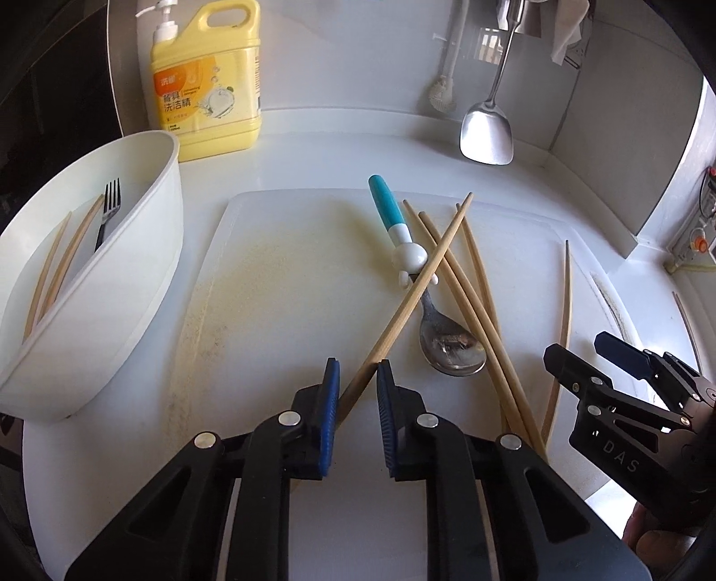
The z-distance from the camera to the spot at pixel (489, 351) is 5in.
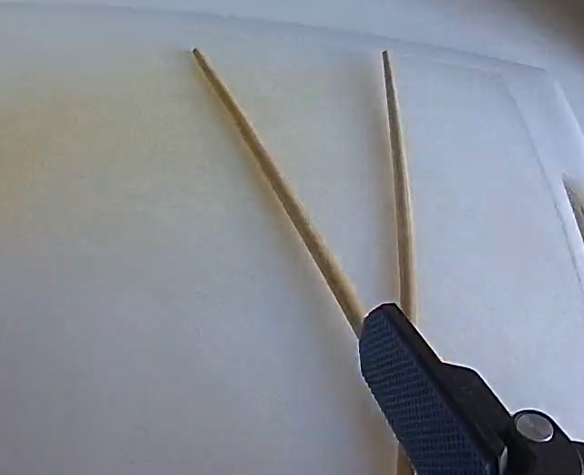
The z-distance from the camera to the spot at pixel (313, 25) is 12in.
